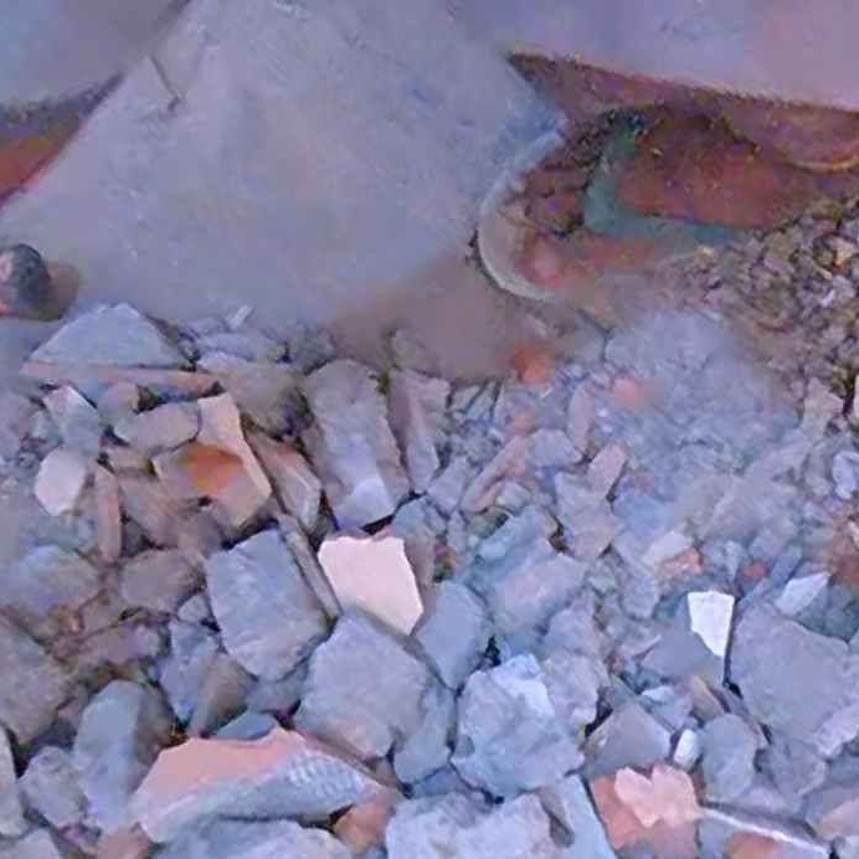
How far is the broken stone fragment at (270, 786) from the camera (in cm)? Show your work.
Edge pixels: (131, 813), (373, 778)
Actual size ≈ 10.7 cm
Size in the image = sqrt((373 - 131)^2 + (813 - 778)^2) = 245 px
Focal length ≈ 970 px
Depth = focal length * actual size / size in the image = 970 * 10.7 / 245 = 42.4 cm
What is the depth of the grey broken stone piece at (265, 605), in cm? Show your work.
Edge pixels: (232, 546), (293, 669)
Actual size ≈ 6.6 cm
Size in the image = sqrt((293 - 232)^2 + (669 - 546)^2) = 137 px
Depth = focal length * actual size / size in the image = 970 * 6.6 / 137 = 46.7 cm
